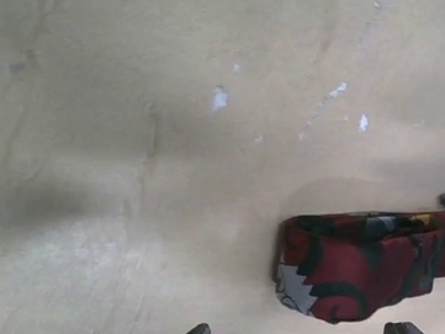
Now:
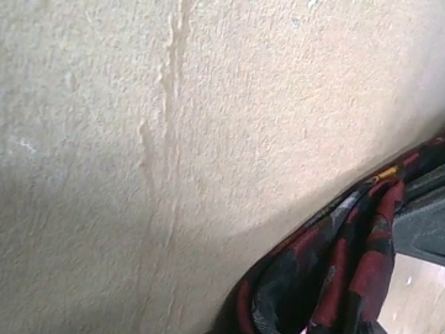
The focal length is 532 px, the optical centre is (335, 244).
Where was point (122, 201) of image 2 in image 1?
[108, 237]
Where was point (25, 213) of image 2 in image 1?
[50, 232]
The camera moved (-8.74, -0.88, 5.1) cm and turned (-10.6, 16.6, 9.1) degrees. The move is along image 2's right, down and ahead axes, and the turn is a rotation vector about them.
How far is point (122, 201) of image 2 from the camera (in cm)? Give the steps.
Same point in image 1: (108, 237)
Lens distortion: small
With the camera's turn undone = (108, 237) rotated by (10.6, -16.6, -9.1) degrees = (-118, 184)
Disparity in x = -118 - 122 = -240 px
Pixels from centre = -118 - 335 = -453 px
Depth = (focal length · move right - pixels from centre · move ahead) / disparity = (532 · (-8.74) - (-453) · 5.1) / (-240) = (-4649.68 - (-2310.3)) / (-240) = -2339.38 / (-240) = 9.7 cm
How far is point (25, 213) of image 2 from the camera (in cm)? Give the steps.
Same point in image 1: (50, 232)
Lens distortion: small
With the camera's turn undone = (50, 232) rotated by (10.6, -16.6, -9.1) degrees = (-206, 189)
Disparity in x = -206 - 25 = -231 px
Pixels from centre = -206 - 335 = -541 px
Depth = (focal length · move right - pixels from centre · move ahead) / disparity = (532 · (-8.74) - (-541) · 5.1) / (-231) = (-4649.68 - (-2759.1)) / (-231) = -1890.58 / (-231) = 8.2 cm
